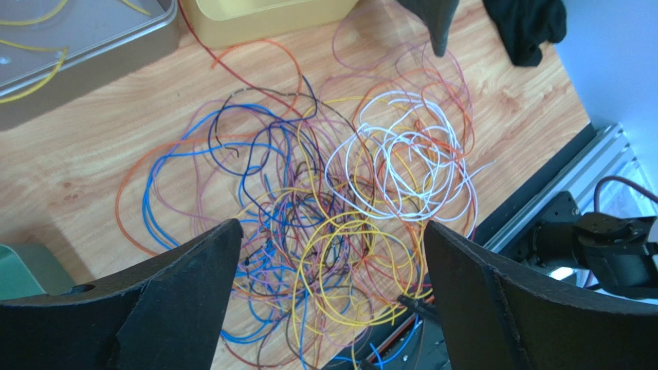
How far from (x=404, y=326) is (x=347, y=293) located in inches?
3.33

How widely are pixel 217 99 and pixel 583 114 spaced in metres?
0.595

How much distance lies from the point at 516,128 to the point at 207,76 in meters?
0.435

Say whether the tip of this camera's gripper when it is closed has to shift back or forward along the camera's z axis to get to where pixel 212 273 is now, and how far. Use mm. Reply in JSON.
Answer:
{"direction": "back", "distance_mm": 35}

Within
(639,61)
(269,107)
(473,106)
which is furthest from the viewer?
(639,61)

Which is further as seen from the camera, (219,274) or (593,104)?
(593,104)

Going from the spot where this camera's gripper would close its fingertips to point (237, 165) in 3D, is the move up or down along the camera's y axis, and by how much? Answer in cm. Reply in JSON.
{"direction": "up", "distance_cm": 4.2}

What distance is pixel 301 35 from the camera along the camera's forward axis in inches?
14.94

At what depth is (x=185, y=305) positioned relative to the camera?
9.4 cm

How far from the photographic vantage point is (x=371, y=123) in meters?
0.402

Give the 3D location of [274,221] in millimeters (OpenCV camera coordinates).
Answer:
(-60, 34, 341)

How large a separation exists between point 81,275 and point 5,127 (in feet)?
0.436

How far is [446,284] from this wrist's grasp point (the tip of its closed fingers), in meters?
0.053

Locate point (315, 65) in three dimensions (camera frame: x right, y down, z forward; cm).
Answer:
(-2.0, -14.1, 38.2)

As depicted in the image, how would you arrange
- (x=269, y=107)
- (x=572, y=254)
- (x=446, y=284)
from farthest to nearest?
(x=572, y=254) → (x=269, y=107) → (x=446, y=284)

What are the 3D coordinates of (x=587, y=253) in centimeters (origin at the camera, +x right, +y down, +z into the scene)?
(29.3, 7.6, 38.1)

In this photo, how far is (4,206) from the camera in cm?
26.3

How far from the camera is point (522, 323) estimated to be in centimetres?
7.2

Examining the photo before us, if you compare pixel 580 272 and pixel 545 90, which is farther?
pixel 545 90

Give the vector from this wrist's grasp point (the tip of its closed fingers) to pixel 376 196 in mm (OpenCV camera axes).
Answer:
(51, -10, 242)

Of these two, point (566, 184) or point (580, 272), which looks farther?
point (566, 184)

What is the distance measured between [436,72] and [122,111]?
37.1cm

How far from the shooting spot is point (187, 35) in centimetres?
33.1

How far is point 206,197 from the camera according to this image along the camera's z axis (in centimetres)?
32.1

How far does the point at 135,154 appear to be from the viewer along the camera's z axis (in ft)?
0.992

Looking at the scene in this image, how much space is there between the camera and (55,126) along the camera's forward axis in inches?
11.08

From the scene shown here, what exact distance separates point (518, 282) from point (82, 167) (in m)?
0.336
